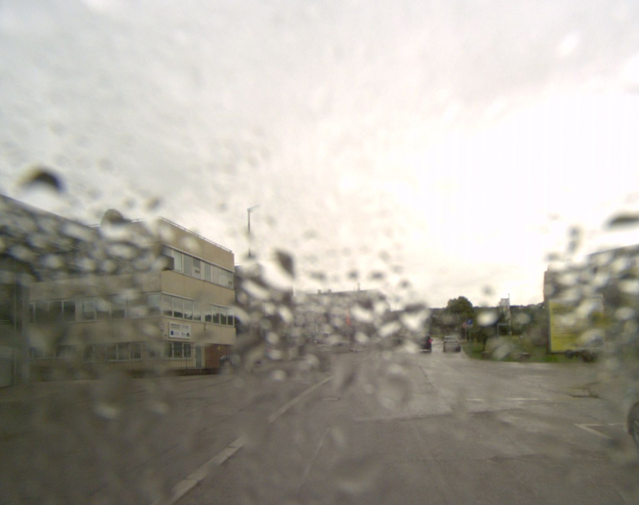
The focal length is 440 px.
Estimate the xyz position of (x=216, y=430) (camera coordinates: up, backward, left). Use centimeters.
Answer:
(-321, -776, 185)

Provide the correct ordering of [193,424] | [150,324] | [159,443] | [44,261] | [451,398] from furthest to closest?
1. [150,324]
2. [44,261]
3. [451,398]
4. [193,424]
5. [159,443]

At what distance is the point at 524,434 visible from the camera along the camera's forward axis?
291 inches

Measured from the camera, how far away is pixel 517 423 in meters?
8.47

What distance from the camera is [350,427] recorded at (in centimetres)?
863

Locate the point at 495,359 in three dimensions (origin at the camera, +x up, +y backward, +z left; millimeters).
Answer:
(-8188, -32492, -13729)

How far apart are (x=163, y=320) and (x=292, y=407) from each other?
70.7 ft

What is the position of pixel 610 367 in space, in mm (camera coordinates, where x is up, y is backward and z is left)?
(-6103, -22118, -15769)

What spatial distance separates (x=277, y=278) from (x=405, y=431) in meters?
41.4

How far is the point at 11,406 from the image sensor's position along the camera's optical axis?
40.4 ft

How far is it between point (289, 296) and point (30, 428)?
43.4m

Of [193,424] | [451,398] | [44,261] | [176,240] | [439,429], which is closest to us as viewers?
[439,429]

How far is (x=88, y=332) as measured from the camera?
105 feet

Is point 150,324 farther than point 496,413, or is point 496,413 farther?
point 150,324

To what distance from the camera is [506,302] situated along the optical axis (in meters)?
46.0

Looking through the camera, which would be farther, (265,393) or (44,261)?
(44,261)

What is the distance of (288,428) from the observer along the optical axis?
7893mm

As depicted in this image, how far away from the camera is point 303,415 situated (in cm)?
927

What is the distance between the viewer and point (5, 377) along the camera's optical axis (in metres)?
15.8

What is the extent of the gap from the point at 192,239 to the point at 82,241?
19110mm

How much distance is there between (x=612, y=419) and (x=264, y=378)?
12923 mm

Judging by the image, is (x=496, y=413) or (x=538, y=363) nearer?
(x=496, y=413)

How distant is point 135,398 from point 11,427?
4322mm
